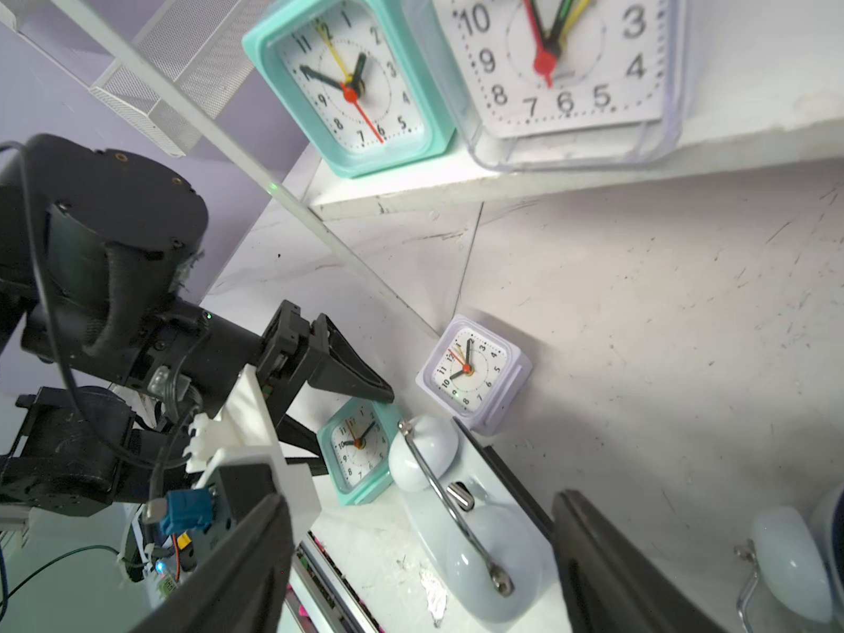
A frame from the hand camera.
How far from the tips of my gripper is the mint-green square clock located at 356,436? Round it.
19 centimetres
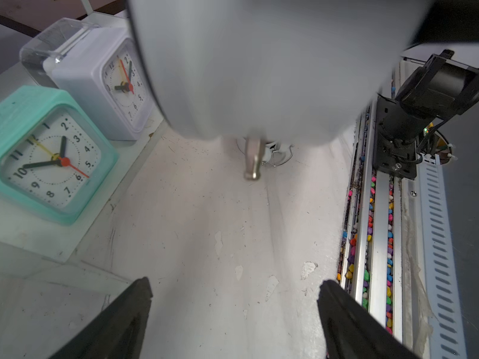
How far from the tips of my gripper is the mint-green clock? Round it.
13 centimetres
